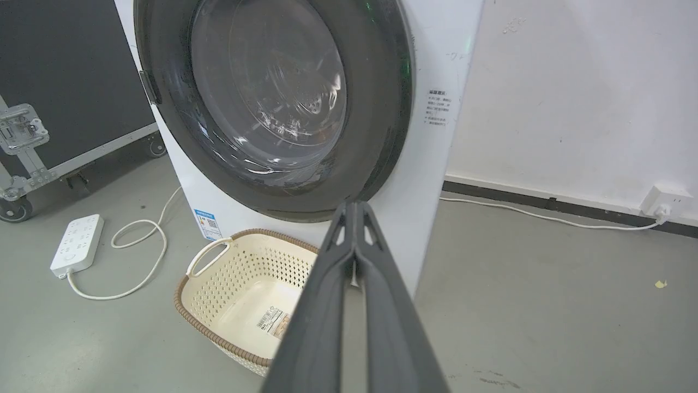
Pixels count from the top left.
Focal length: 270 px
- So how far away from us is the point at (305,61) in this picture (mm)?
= 420
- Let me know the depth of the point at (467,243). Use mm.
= 807
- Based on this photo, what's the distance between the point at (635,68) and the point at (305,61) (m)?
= 0.861
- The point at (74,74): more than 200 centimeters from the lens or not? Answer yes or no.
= No.
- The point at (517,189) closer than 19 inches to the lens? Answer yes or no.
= No.
